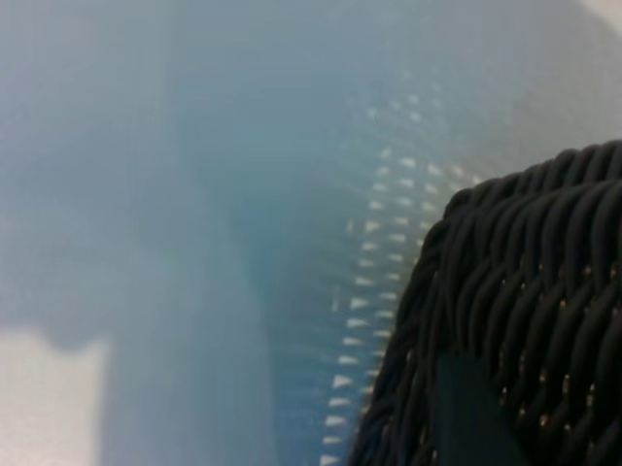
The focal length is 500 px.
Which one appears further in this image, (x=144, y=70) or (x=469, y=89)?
(x=469, y=89)

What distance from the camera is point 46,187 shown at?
0.321 feet

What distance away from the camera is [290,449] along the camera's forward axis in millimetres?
128

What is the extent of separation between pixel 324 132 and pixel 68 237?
6.5 centimetres

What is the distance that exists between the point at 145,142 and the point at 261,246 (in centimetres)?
3.6

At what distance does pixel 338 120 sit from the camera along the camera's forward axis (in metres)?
0.134

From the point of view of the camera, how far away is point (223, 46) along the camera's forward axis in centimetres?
11.6

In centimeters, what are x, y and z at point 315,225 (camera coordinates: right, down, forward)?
(0.0, 0.2, 13.0)

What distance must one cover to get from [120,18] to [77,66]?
0.045 feet

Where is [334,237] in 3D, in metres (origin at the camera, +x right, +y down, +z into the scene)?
(0.005, 0.005, 0.134)

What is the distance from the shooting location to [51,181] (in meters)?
0.098

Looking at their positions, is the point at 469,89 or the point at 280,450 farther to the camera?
the point at 469,89

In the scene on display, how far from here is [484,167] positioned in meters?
0.164

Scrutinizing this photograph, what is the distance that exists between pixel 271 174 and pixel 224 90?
0.022 meters

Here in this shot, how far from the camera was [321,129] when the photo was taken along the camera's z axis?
131mm

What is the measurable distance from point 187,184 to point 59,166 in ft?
0.083

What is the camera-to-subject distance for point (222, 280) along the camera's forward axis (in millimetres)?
117

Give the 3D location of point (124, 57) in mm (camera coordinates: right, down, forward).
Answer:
(-39, -33, 105)

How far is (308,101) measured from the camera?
129mm

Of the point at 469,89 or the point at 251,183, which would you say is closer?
the point at 251,183
